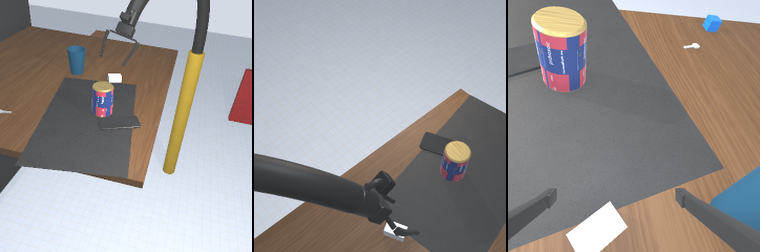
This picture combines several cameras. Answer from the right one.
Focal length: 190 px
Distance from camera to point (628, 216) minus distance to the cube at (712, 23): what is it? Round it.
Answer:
-0.32 m
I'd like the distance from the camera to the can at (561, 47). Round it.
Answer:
0.25 m
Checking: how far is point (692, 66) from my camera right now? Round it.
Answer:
0.46 m
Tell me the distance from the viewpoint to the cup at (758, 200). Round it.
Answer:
0.18 m
